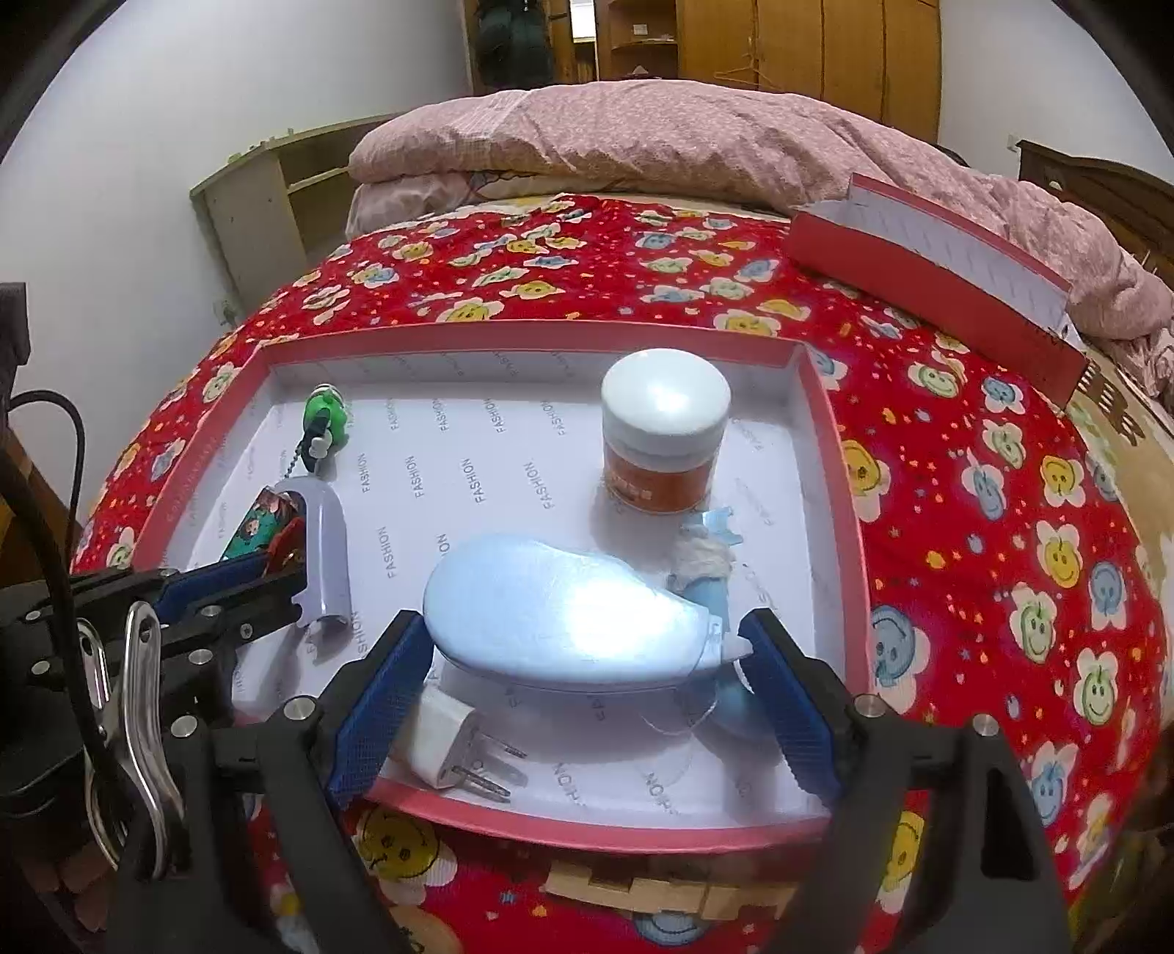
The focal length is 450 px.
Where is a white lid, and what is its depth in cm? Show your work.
Pixel: (665, 441)
Edges: (602, 402), (729, 402)
Span in pixels = 729 - 602 = 127 px
Physical span ≈ 3.9 cm
Distance from the camera = focal length * physical span / span in pixels = 450 * 3.9 / 127 = 13.8 cm
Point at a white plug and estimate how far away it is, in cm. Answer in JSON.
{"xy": [448, 734], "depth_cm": 9.9}
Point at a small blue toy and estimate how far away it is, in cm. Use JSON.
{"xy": [709, 566], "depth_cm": 12.7}
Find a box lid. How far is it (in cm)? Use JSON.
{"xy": [940, 272], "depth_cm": 22.7}
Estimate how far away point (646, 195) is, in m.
0.55
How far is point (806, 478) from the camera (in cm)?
15.9
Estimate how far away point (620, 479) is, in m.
0.15
